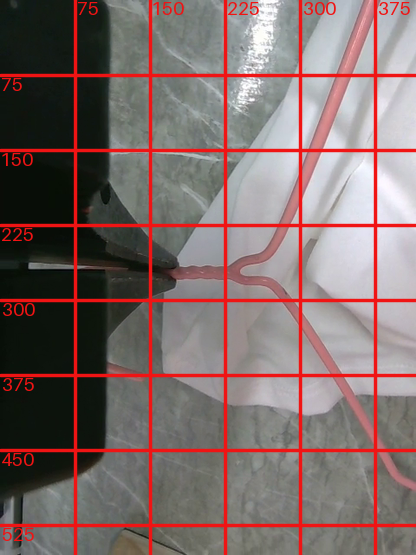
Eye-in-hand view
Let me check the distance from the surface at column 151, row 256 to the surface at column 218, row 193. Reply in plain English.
A straight line from the surface at column 151, row 256 to the surface at column 218, row 193 would be 8.3 cm long.

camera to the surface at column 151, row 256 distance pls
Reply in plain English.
The range from the camera to the surface at column 151, row 256 is 11.1 cm.

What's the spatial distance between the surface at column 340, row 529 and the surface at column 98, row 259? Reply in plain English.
The direct distance between the surface at column 340, row 529 and the surface at column 98, row 259 works out to 24.1 cm.

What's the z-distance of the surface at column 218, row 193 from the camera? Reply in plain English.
Judging by eye, the surface at column 218, row 193 is 18.0 cm from the camera.

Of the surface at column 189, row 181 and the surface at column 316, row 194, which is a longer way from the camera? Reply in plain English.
Given the surface at column 189, row 181 and the surface at column 316, row 194, the farther one from the lens is the surface at column 189, row 181.

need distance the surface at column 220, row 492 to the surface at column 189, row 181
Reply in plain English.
Measured point to point, the surface at column 220, row 492 and the surface at column 189, row 181 are 21.1 cm apart.

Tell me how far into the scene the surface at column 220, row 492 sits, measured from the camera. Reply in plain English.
The estimated depth of the surface at column 220, row 492 from the camera is 23.8 cm.

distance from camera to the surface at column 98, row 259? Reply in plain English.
Seen from the camera, the surface at column 98, row 259 lies at a depth of 7.4 cm.

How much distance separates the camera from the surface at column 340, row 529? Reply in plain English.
Measured from the camera, the surface at column 340, row 529 is 21.5 cm away.

